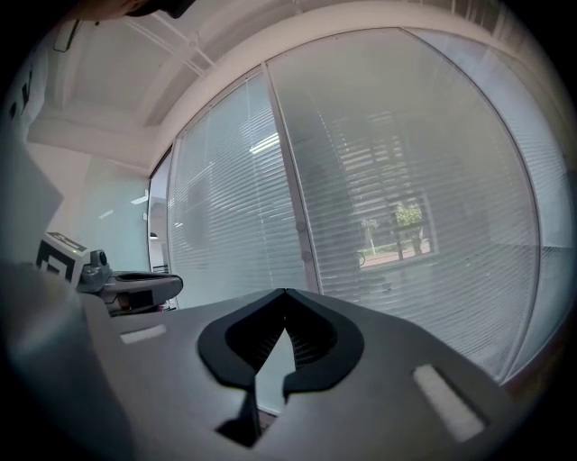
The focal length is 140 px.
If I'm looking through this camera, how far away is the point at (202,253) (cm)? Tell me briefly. 57.1 cm, roughly.
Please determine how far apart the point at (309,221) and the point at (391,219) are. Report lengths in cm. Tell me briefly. The distance is about 20.9 cm.
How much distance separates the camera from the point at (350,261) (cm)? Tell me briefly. Maybe 32.2 cm.
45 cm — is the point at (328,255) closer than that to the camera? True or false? true
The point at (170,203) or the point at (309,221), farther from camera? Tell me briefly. The point at (170,203) lies farther out.
